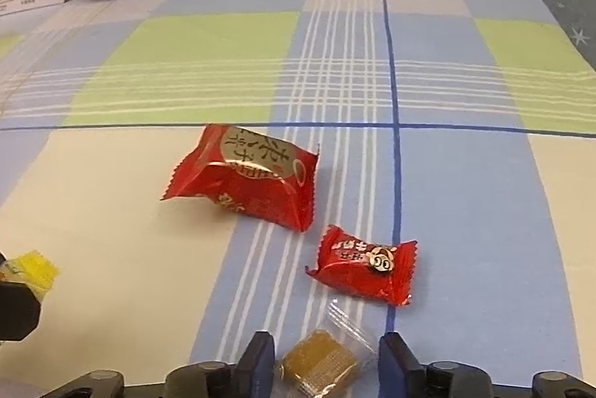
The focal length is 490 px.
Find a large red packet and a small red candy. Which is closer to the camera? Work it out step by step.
Large red packet: at (249, 176), depth: about 21.0 cm
Small red candy: at (364, 267), depth: about 18.5 cm
Depths: 18.5 < 21.0
Closer: small red candy
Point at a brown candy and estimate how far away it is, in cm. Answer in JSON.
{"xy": [318, 366], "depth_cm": 16.6}
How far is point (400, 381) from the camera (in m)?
0.10
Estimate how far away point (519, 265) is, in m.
0.20
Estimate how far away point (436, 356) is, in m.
0.17
